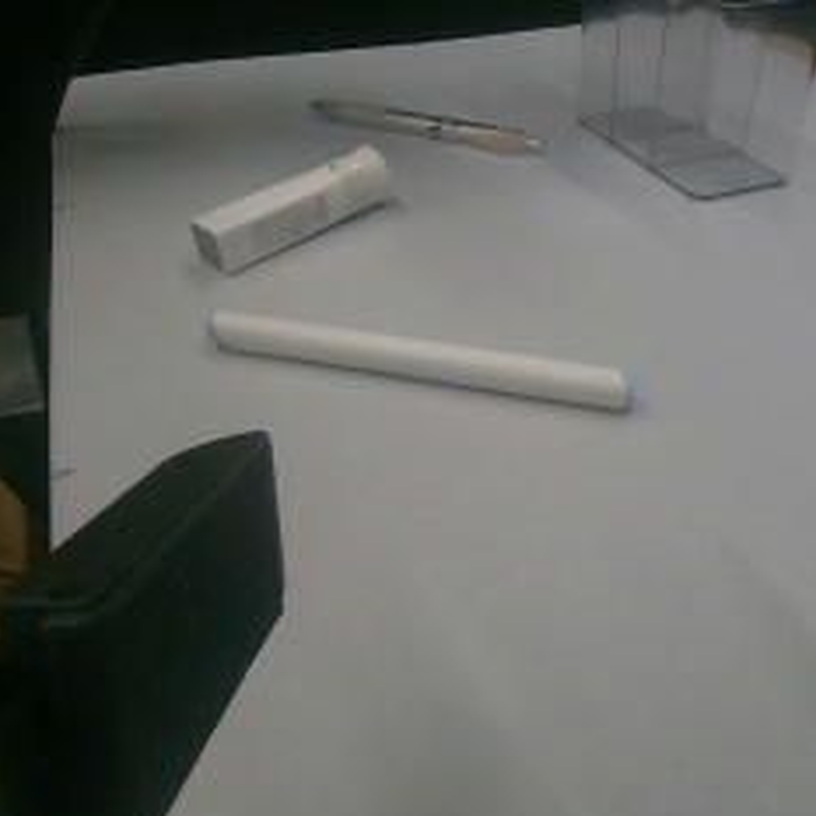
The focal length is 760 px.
Give me the width of the short white tube, please. About 2.5cm
Give an estimate of the overall length of the short white tube. About 9.0cm
How far is it from the pen at (425, 120) over to the short white tube at (288, 208)? About 14.2cm
Let me know the depth of the long white stick. About 24.9cm
